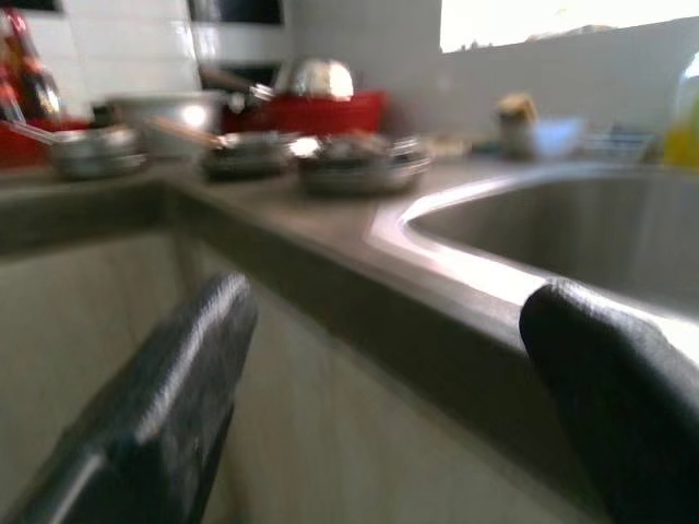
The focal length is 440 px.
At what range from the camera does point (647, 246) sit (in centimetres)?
62.7

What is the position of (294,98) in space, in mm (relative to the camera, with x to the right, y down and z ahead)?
(-111, -314, 881)

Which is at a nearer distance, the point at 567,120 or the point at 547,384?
the point at 547,384

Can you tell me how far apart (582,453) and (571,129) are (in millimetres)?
723

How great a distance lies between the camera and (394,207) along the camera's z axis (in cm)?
47.3

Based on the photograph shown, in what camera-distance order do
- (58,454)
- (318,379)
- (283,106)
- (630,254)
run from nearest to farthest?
(58,454), (318,379), (630,254), (283,106)

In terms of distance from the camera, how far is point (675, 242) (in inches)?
23.88

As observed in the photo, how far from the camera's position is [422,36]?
0.923 metres

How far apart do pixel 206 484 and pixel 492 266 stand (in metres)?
0.274

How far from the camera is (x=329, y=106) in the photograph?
86.8 cm

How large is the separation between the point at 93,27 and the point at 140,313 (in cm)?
73.1

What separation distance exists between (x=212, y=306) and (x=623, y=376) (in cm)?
6.8

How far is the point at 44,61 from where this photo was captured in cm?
97.9

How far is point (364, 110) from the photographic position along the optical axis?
90.2 cm

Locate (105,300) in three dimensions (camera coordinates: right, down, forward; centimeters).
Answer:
(-36.7, 6.4, 66.8)

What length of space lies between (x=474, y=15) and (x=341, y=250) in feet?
2.551

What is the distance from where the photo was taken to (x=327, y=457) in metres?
0.548

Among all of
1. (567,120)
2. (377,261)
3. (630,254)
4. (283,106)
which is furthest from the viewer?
(283,106)

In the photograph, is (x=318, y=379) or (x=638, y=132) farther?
(x=638, y=132)

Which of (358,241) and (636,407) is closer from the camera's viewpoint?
(636,407)

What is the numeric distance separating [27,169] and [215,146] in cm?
43.0

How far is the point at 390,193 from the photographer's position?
0.510 m

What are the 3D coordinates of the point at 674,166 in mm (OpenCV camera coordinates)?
(431, -122, 595)
